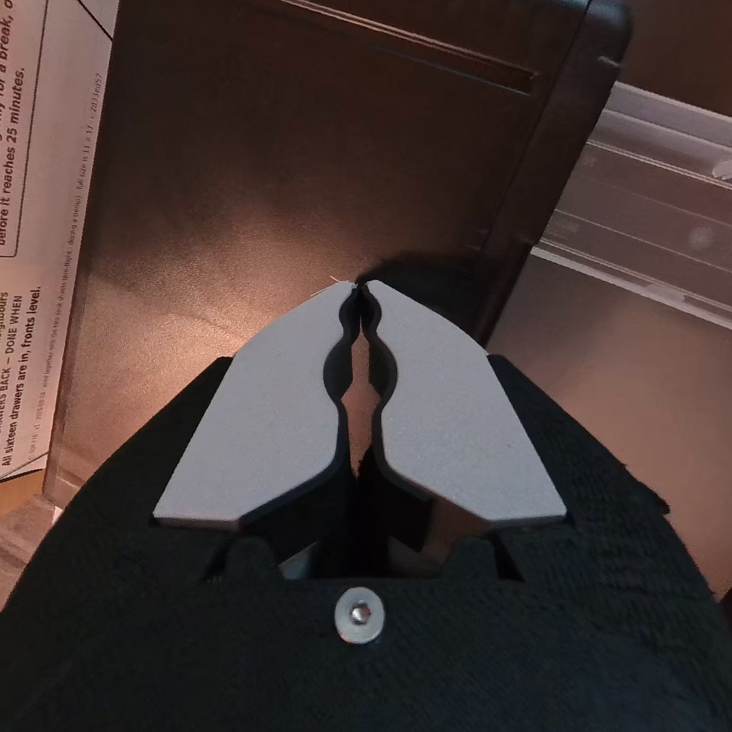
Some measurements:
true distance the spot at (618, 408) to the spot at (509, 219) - 0.278 meters
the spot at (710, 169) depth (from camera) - 0.145 meters
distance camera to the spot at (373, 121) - 0.126 meters
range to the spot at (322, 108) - 0.128 meters
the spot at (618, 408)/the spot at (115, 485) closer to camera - The spot at (115, 485)
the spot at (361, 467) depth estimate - 0.163 meters
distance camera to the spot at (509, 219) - 0.126 meters
